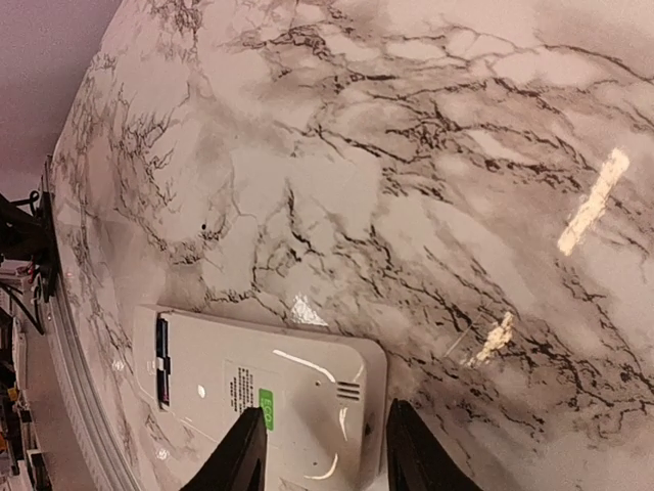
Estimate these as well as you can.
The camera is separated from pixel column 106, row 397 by 23.7cm.
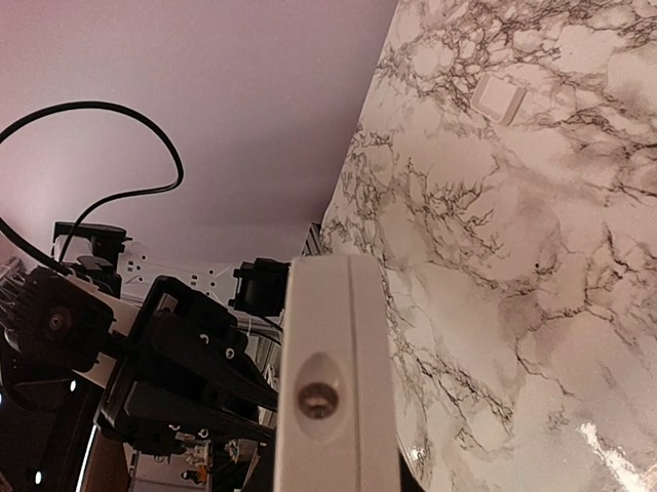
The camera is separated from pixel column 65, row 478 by 298.0cm.
